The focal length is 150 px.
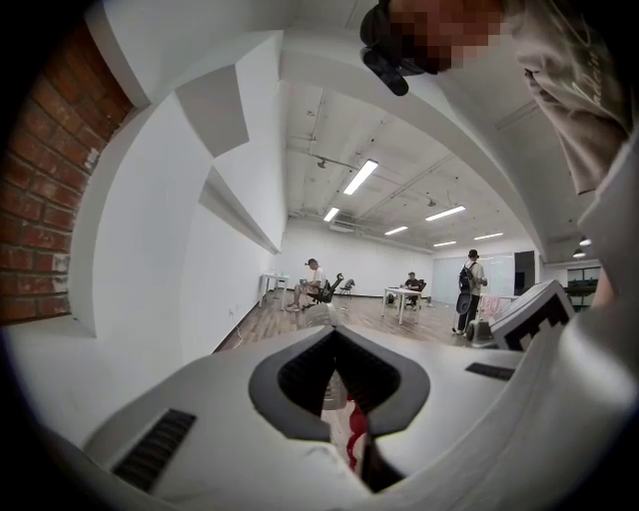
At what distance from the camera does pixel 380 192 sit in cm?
374.7

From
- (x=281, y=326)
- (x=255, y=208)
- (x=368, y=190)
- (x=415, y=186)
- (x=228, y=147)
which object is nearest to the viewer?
(x=228, y=147)

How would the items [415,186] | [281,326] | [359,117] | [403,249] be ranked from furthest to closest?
[403,249] → [415,186] → [281,326] → [359,117]

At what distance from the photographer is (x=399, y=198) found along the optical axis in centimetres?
385.3

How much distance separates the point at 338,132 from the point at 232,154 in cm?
199.5

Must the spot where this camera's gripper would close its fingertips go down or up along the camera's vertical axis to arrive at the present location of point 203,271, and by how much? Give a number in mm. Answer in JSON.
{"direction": "down", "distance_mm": 111}

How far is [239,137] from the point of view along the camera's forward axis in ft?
1.775

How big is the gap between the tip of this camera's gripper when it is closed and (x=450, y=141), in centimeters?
149.1

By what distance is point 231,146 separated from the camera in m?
0.559

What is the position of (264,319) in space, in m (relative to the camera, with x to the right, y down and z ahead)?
(-1.188, 1.203, 2.319)

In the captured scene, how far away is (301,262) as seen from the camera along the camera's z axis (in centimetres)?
517.6

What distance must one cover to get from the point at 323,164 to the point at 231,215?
6.081 ft

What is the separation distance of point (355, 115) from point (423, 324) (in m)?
4.206

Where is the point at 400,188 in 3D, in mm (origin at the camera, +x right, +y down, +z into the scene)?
(1676, -1544, 3413)

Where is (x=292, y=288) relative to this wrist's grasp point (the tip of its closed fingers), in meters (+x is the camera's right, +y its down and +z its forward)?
(-1.428, 1.292, 4.895)

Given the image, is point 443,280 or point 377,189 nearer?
point 377,189

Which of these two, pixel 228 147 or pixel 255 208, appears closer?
pixel 228 147

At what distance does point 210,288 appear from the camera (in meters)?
1.041

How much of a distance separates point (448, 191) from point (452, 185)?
0.857 ft

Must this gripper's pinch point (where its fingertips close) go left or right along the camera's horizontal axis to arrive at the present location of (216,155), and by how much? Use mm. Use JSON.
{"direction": "left", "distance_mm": 572}

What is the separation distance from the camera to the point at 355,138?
85.53 inches

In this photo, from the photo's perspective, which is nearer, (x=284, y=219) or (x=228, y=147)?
(x=228, y=147)

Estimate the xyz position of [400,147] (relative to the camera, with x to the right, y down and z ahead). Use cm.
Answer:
(119.0, -182.2, 222.6)

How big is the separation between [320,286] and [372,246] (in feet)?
9.978

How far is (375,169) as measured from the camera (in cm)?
293.1

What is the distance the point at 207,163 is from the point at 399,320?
3.805 meters

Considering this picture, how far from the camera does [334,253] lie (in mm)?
5407
